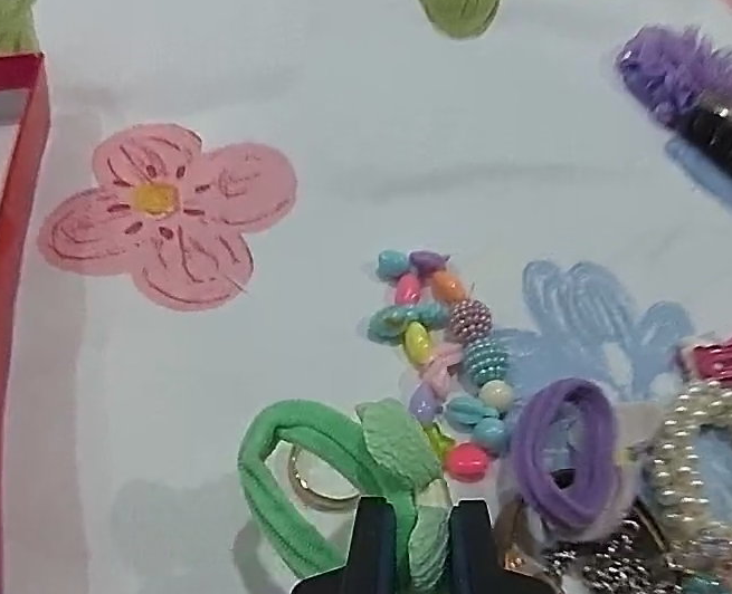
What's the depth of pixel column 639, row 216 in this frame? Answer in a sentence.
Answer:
That's 10.2in.
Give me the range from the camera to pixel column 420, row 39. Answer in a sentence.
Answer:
I'd estimate 11.6in.
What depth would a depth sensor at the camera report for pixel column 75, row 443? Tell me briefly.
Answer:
Close to 6.5in.
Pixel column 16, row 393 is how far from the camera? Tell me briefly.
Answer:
6.6in from the camera.
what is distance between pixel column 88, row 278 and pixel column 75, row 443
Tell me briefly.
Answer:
approx 2.1in
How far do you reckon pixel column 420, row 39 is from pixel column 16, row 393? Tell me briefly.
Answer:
Just about 8.8in.
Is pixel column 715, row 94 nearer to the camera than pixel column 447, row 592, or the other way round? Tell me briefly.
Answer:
Closer: pixel column 447, row 592
